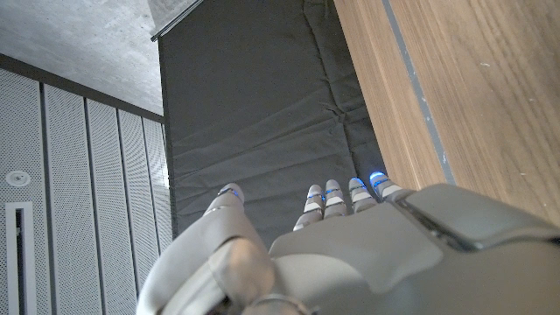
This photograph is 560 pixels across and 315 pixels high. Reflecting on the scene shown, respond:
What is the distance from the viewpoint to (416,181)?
0.342 metres

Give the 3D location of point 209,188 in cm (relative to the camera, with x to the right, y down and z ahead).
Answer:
(-29.6, 8.2, 80.5)

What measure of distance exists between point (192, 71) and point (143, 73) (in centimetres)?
65.0

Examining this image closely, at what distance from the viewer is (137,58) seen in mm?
1173

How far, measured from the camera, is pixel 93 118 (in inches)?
49.72

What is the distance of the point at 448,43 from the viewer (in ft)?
0.601

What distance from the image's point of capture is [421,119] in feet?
0.878

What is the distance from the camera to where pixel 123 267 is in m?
1.229

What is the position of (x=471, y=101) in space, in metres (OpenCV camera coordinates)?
(0.173, -0.054, 0.176)

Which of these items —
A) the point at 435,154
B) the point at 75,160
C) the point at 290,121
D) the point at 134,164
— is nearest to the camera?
the point at 435,154

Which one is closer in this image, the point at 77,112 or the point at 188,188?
the point at 188,188

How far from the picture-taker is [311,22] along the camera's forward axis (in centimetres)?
69.2

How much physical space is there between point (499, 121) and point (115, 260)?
1.686 metres

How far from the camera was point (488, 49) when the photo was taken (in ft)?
0.481

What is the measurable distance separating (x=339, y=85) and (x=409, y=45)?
0.400 m

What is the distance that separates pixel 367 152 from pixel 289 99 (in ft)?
1.054

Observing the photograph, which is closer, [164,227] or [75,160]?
[75,160]

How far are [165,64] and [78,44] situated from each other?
470mm

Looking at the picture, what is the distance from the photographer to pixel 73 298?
982 millimetres

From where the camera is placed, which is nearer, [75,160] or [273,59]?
[273,59]

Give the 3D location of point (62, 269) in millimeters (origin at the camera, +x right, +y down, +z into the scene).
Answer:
(-1095, 474, 973)

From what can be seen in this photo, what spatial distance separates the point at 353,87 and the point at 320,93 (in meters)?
0.106

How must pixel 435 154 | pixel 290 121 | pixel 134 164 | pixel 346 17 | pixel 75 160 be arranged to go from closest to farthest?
1. pixel 435 154
2. pixel 346 17
3. pixel 290 121
4. pixel 75 160
5. pixel 134 164
